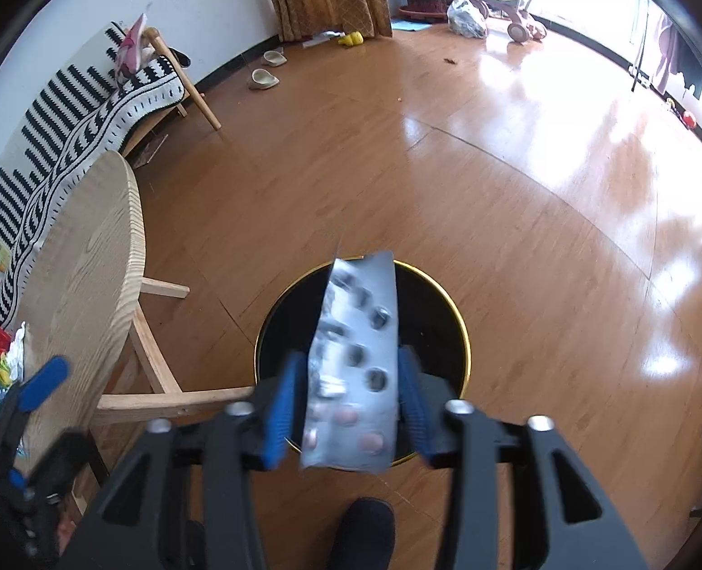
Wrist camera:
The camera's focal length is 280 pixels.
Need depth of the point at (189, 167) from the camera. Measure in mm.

That's 957mm.

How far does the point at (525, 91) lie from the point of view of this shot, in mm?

Maybe 752mm.

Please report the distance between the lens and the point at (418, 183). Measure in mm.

662mm from the camera.

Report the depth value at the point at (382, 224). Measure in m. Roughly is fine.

Around 0.64m.

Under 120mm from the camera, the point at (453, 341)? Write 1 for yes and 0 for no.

0

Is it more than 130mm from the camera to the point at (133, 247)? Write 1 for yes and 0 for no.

1

